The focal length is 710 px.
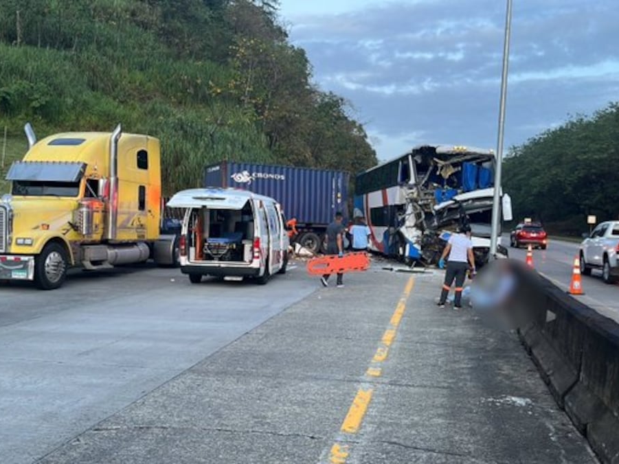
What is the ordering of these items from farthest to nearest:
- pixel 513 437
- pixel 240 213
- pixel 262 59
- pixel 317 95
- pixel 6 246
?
1. pixel 317 95
2. pixel 262 59
3. pixel 240 213
4. pixel 6 246
5. pixel 513 437

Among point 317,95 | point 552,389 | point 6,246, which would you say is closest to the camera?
point 552,389

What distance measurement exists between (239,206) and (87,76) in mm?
29581

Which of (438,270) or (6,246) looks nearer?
(6,246)

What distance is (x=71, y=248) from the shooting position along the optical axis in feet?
52.7

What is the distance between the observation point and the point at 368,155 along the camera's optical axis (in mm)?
60572

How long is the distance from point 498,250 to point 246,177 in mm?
10196

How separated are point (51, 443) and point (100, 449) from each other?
0.40 meters

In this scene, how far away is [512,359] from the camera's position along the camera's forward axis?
29.2ft

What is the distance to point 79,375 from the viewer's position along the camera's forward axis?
24.3ft

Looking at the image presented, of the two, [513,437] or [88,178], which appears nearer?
[513,437]

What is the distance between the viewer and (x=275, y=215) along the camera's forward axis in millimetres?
18542

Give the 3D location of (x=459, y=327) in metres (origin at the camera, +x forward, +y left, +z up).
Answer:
(11.43, -2.44, -1.54)

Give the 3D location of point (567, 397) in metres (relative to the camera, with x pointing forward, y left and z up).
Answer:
(6.48, -2.38, -1.52)

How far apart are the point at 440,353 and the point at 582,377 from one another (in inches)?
111

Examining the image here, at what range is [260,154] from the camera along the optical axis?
37375 millimetres

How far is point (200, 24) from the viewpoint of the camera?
5601 centimetres

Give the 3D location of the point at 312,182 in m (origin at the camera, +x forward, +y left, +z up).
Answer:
(28.83, -0.11, 2.00)

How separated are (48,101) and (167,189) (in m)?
10.3

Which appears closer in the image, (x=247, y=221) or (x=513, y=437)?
(x=513, y=437)

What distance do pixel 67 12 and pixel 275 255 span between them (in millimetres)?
35783

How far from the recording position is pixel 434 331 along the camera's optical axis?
10878 millimetres

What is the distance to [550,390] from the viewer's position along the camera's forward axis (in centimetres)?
719
